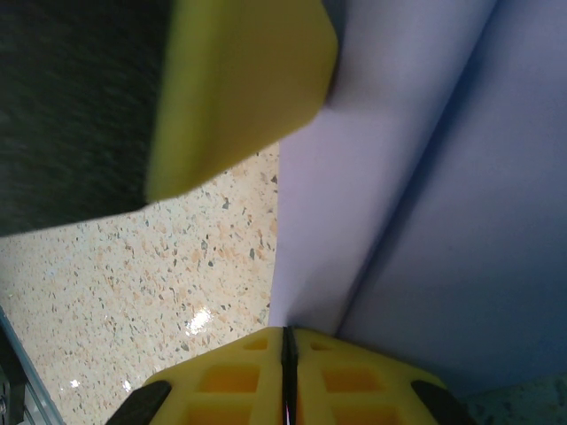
distance camera the spot at <320, 360>
Report lengths in metres. No need to be exact. Leave out the unit. Answer: 0.07
What's the straight distance from the spot at <417, 188> over to the spot at <519, 119>? Report lengths in metres. No need to be exact. Leave out the unit. Answer: 0.02
How much distance separates the camera from the spot at <232, 350>? Report lengths in metres. No need to be exact. Leave out the unit. Answer: 0.08
Give me the depth of the spot at <371, 324>. Report lengths in metres. No need to be exact. Leave out the unit. Answer: 0.08
Estimate the camera's range to the spot at <415, 265>. Report lengths in metres. No need to be exact. Leave out the unit. Answer: 0.07
